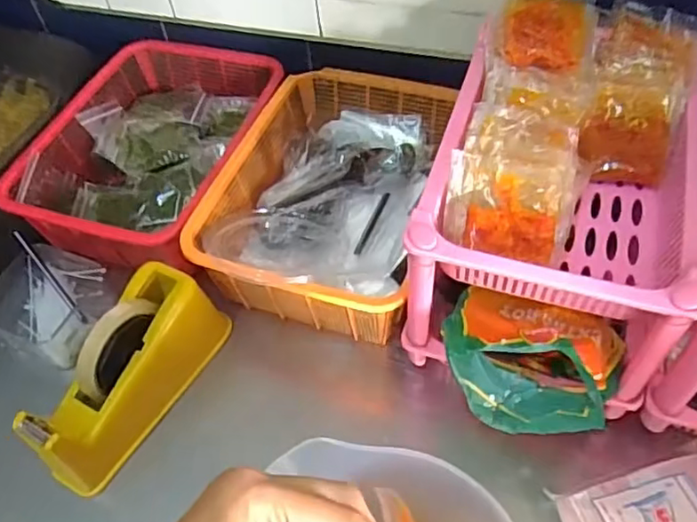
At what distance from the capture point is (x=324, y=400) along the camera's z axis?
2.113ft

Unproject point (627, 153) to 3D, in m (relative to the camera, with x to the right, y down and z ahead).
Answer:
(0.236, -0.092, 0.525)

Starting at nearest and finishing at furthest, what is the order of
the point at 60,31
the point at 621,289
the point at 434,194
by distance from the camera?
the point at 621,289 → the point at 434,194 → the point at 60,31

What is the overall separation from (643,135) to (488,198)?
0.540ft

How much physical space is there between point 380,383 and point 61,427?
29.8 centimetres

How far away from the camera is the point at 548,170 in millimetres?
468

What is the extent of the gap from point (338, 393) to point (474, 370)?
19.5cm

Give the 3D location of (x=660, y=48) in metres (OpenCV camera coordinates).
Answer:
(0.274, -0.187, 0.545)

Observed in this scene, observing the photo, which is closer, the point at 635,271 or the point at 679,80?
the point at 635,271

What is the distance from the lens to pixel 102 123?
74.1 centimetres

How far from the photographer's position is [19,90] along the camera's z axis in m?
0.81

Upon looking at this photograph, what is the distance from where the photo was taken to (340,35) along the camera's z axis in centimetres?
67.6

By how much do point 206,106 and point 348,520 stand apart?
2.119 feet

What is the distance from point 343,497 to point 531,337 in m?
0.24

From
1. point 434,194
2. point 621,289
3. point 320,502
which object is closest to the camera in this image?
point 320,502

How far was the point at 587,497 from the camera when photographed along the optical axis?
477 millimetres

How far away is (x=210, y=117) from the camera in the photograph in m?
0.77

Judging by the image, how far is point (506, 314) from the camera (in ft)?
1.59

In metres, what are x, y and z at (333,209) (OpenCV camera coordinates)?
(-0.016, -0.054, 0.643)

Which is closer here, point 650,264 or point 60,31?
point 650,264

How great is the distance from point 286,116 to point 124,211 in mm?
221

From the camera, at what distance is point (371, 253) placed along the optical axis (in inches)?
24.96

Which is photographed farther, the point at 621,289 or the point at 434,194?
the point at 434,194
